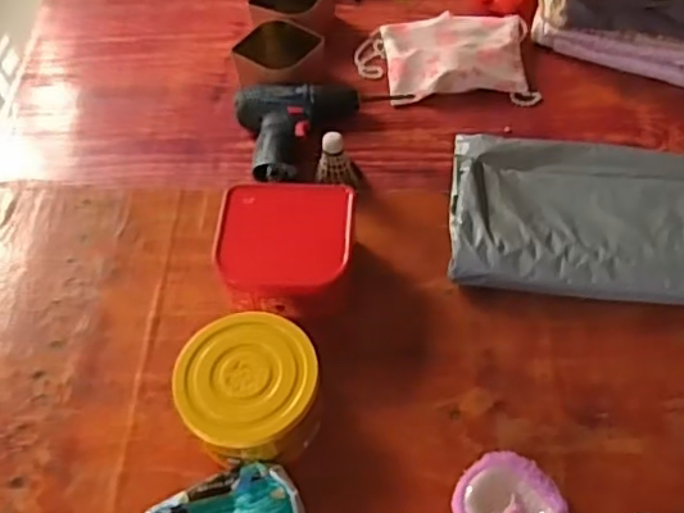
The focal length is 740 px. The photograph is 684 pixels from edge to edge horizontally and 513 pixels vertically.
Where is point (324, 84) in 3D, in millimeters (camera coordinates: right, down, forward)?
(-21, -235, 1024)

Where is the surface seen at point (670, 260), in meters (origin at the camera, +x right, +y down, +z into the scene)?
(0.384, 0.005, 0.824)

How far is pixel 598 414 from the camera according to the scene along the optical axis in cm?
77.3

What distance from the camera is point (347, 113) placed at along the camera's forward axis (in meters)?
1.022

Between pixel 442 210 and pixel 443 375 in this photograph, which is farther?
pixel 442 210

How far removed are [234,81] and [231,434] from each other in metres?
0.570

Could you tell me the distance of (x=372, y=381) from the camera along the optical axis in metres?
0.816

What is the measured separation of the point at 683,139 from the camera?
985mm

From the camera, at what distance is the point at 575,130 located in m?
1.010

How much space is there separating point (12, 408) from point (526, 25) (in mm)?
859

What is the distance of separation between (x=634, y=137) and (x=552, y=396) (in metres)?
0.420

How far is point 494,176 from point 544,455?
1.191 ft

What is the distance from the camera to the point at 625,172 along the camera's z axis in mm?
954

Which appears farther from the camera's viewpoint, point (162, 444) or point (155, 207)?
point (155, 207)

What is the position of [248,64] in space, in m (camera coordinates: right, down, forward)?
(-0.128, -0.272, 1.083)

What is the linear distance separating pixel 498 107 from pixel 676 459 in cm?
53.8

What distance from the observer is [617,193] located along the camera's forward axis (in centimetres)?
91.9

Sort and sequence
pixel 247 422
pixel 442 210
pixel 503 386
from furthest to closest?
pixel 442 210
pixel 503 386
pixel 247 422

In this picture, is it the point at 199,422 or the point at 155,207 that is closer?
the point at 199,422

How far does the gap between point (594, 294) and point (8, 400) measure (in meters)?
0.664

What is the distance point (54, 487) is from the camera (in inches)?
31.36

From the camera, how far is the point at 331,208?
2.767 feet

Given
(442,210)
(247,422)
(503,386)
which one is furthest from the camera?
(442,210)
